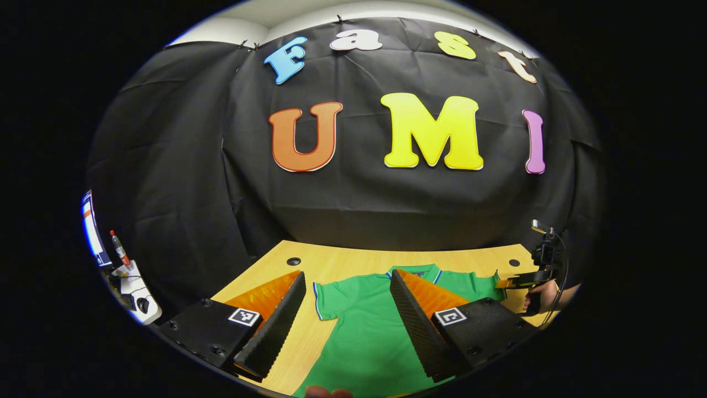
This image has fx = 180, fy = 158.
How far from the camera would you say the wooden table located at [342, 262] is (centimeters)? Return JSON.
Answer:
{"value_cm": 56.2}
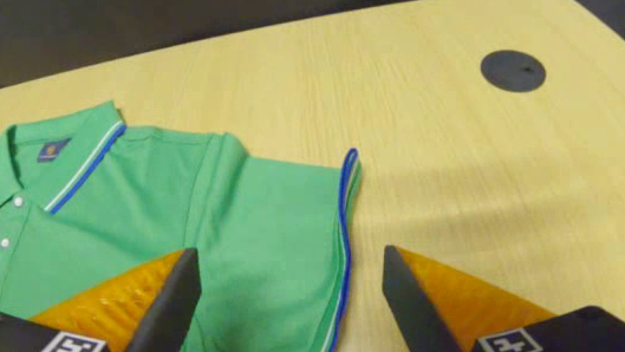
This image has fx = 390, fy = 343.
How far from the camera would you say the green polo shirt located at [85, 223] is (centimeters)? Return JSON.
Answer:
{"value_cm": 23.5}
